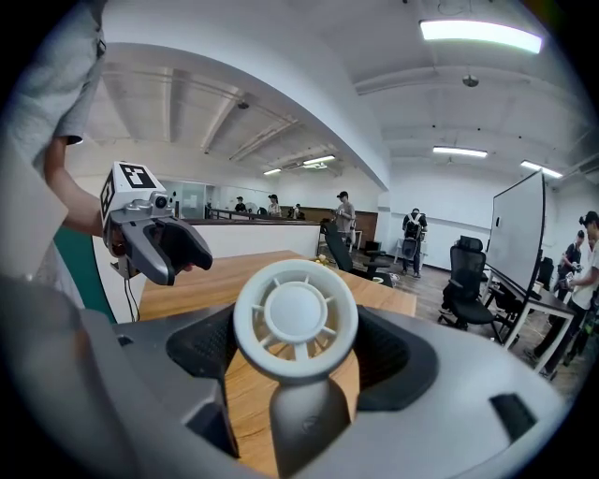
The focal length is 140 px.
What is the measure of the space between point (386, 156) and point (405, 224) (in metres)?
1.940

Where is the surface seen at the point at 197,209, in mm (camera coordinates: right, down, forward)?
(-4026, -1086, 4684)

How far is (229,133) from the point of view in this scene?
3610 mm

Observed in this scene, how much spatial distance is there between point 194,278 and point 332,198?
17.321 ft

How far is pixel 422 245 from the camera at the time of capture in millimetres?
3097

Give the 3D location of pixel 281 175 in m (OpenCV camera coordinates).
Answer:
(-0.960, -2.958, 6.405)

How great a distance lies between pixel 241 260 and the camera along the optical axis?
85.4 centimetres

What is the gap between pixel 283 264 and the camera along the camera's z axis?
3.71 inches

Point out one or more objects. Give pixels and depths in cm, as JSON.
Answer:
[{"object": "fan", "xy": [295, 319], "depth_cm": 7.0}]

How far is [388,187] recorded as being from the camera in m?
3.774

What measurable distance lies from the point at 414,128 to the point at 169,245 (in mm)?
4349

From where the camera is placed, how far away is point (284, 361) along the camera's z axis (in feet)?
0.174

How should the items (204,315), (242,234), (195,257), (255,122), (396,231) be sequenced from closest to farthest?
1. (204,315)
2. (195,257)
3. (242,234)
4. (255,122)
5. (396,231)

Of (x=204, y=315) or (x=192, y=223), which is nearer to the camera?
(x=204, y=315)

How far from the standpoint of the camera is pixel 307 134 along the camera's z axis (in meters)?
3.444

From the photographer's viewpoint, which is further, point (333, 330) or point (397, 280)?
point (397, 280)

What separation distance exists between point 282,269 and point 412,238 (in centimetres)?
359.3

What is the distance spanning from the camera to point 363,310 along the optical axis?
0.078m
